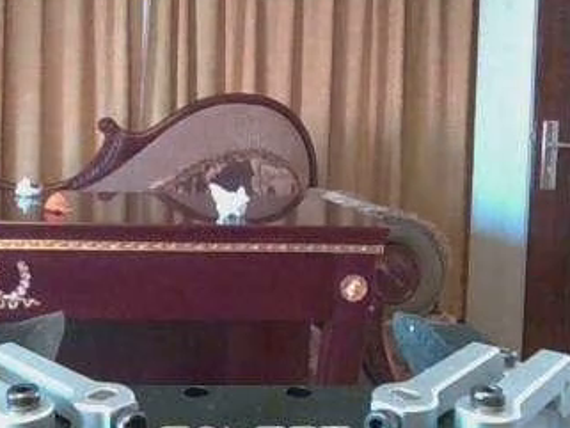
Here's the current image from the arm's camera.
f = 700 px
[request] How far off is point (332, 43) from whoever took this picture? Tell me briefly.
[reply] 3.30 metres.
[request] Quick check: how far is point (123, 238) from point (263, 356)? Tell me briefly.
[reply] About 0.60 metres apart.
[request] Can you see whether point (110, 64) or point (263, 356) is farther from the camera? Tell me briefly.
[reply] Point (110, 64), it's more distant.
